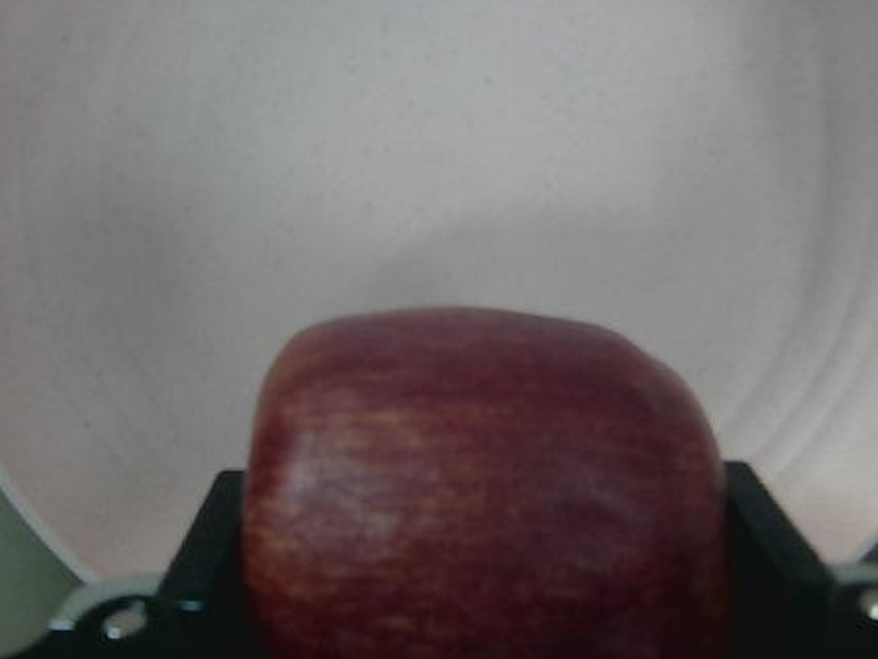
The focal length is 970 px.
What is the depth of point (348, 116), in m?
0.187
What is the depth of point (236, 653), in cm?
10.0
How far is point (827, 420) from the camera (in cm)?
19.3
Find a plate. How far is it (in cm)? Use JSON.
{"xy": [670, 69], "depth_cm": 18.4}
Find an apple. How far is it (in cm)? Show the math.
Pixel: (486, 544)
Opposite edges: (242, 544), (726, 544)
Size in pixels = 726 - 242 = 484 px
True size: about 6.0 cm
Distance from the camera = focal length * true size / size in pixels = 970 * 6.0 / 484 = 12.0 cm
